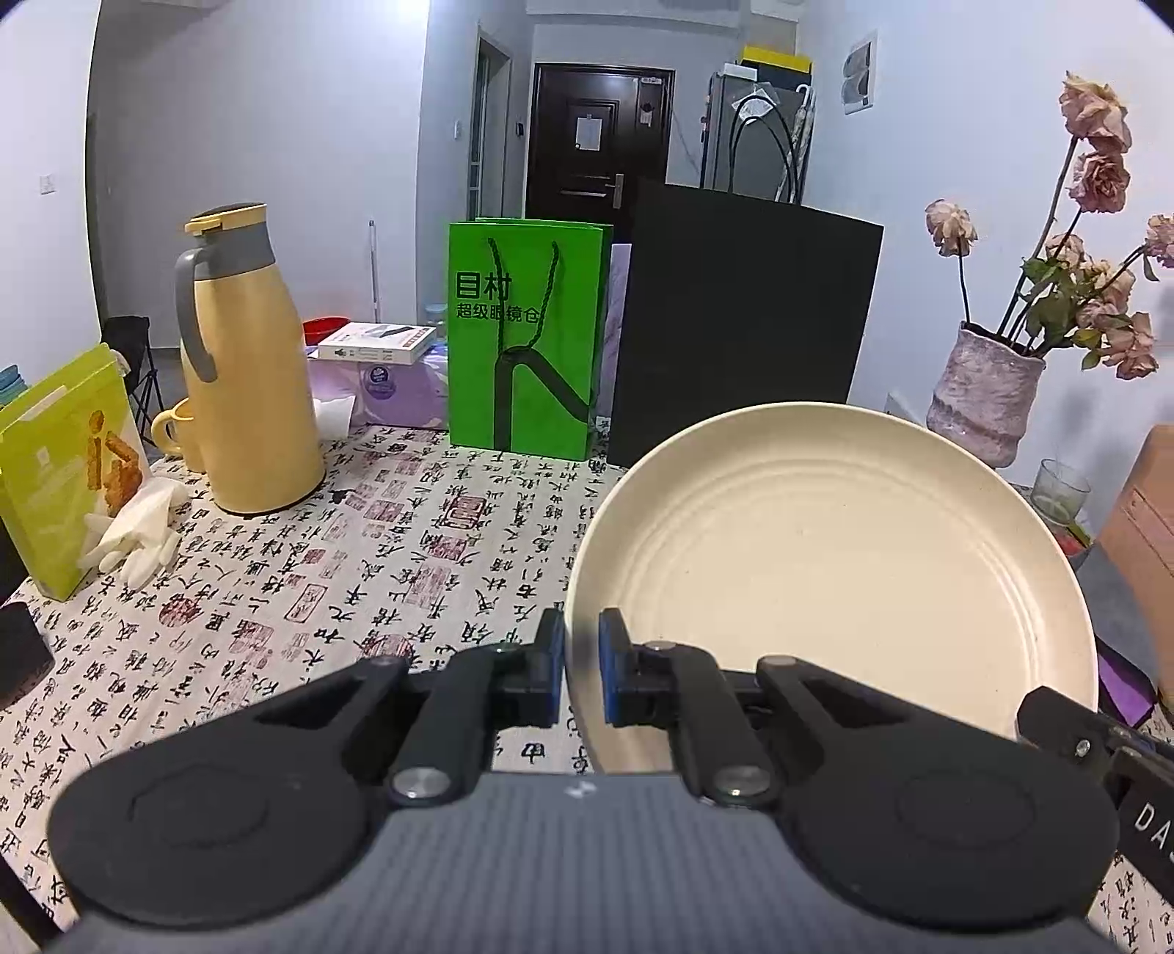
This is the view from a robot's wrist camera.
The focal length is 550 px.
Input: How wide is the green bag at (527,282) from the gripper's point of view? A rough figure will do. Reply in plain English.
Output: The green bag at (527,282) has a width of 18 cm.
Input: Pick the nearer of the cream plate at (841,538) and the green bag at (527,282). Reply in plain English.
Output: From the camera's viewpoint, the closer of the cream plate at (841,538) and the green bag at (527,282) is the cream plate.
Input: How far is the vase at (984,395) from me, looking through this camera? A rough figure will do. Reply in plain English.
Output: The camera sees the vase at (984,395) at a depth of 53 cm.
